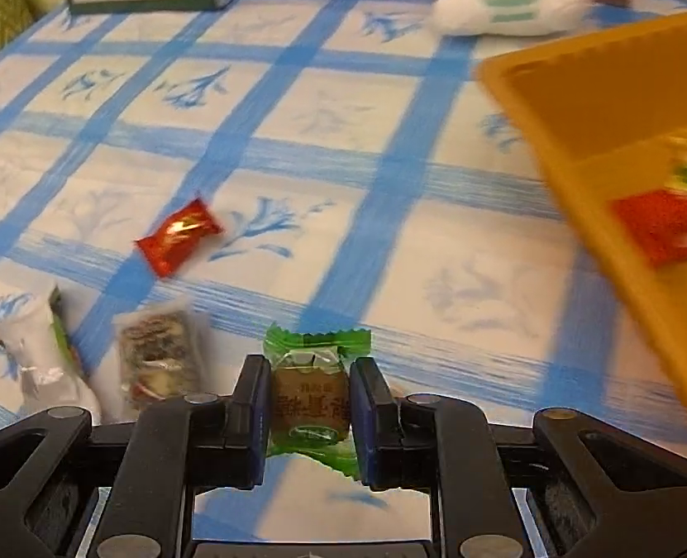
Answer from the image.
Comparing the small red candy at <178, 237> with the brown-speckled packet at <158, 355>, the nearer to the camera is the brown-speckled packet.
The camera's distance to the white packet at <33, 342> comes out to 28.5 cm.
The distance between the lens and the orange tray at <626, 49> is 29.4 cm.
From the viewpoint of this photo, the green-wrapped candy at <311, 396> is 13.9 cm away.
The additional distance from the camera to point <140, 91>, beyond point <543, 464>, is 36.7 cm.
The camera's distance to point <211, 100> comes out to 42.5 cm.
